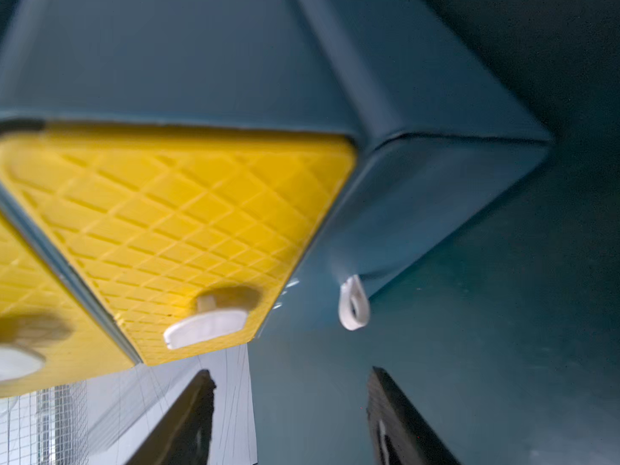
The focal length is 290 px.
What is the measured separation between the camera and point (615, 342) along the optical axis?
0.099 meters

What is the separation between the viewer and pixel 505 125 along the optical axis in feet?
0.298

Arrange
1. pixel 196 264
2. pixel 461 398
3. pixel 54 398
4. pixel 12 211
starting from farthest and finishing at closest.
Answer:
1. pixel 54 398
2. pixel 461 398
3. pixel 196 264
4. pixel 12 211

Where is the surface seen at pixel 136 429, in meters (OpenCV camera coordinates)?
(-0.394, 0.416, 0.616)

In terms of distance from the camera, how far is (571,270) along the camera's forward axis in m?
0.107

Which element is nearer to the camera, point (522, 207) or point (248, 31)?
point (248, 31)

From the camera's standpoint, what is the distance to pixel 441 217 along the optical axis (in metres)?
0.121

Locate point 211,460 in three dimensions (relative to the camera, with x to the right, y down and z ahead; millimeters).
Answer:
(-228, 488, 645)

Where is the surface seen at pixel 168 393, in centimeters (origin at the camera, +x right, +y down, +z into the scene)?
(-33.5, 35.2, 64.7)

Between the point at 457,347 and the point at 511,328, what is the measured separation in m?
0.030

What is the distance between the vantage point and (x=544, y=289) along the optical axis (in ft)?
0.374

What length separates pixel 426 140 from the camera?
0.246 feet

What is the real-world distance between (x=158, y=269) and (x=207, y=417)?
49 millimetres

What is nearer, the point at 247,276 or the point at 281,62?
the point at 281,62

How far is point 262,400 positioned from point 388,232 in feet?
1.520

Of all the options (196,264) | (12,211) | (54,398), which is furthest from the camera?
(54,398)

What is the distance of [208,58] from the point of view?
0.194ft

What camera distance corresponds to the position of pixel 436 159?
83mm

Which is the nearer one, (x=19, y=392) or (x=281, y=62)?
(x=281, y=62)

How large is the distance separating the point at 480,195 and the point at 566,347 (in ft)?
0.184

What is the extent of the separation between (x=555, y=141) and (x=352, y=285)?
0.091 m

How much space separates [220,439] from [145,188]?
2.546ft

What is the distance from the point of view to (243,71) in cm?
6.1
